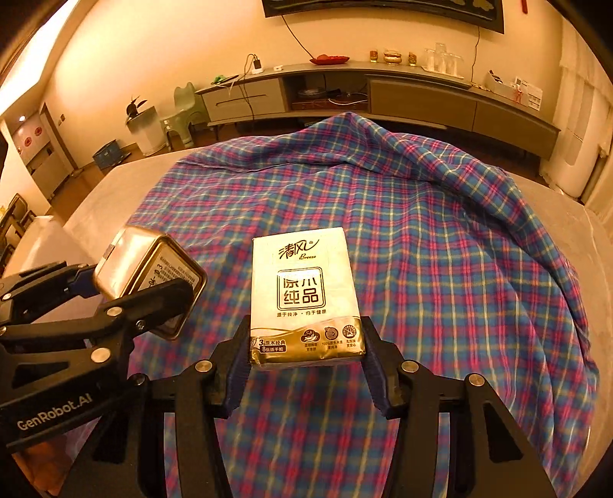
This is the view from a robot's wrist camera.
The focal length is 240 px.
1. Which one's nearer, the surface at (399, 230) or the surface at (187, 77)? Return JSON.
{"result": "surface at (399, 230)"}
2. Need the camera-distance difference: the surface at (323, 168) minus the surface at (394, 436). I need it in centimetres. Round it. Return JSON.
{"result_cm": 17}
3. distance from the surface at (323, 168) to the surface at (436, 208)? I need it in centimetres. Round it. Return JSON.
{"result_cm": 14}
4. How far is the surface at (394, 436) located from the surface at (334, 332)? I need it in centimetres. Round it. Return JSON.
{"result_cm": 9}
